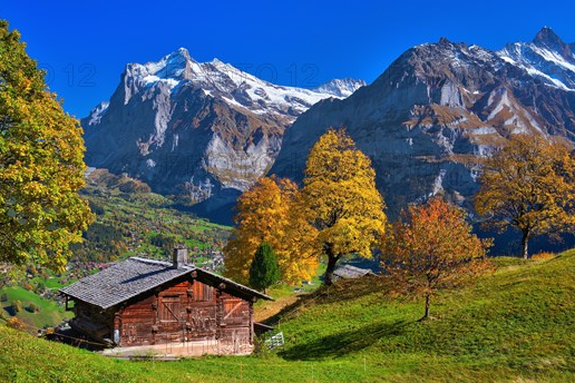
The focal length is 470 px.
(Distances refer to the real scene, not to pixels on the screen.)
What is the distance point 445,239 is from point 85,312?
29555 millimetres

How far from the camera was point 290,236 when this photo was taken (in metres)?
46.4

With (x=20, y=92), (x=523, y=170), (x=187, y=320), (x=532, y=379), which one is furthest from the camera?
(x=523, y=170)

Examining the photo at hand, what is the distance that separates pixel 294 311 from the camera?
43610mm

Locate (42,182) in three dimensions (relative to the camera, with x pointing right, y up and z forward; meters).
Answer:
(-11.05, 0.43, 21.11)

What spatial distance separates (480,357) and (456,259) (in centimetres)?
812

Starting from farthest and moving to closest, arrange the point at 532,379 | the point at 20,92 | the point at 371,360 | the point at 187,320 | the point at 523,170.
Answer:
the point at 523,170 > the point at 187,320 > the point at 371,360 > the point at 532,379 > the point at 20,92

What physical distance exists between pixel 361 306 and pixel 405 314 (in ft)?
15.4

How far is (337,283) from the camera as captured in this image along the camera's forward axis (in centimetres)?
4955

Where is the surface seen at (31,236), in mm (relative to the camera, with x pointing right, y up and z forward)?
(-10849, -1916, 19804)

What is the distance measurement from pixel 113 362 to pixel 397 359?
17.0 metres

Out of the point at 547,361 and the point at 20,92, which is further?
the point at 547,361

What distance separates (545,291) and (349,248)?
15.7 metres

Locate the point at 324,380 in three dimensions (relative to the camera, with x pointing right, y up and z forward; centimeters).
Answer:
(200, -1018, 2550)

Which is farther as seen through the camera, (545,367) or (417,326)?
(417,326)

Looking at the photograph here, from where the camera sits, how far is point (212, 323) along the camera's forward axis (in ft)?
122

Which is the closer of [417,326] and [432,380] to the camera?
[432,380]

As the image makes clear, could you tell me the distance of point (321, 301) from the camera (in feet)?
147

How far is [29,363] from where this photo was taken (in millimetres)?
17104

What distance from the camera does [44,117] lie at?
20626 millimetres

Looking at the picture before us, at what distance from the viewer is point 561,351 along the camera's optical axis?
1059 inches

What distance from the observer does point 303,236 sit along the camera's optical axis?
149 feet

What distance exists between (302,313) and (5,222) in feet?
90.5
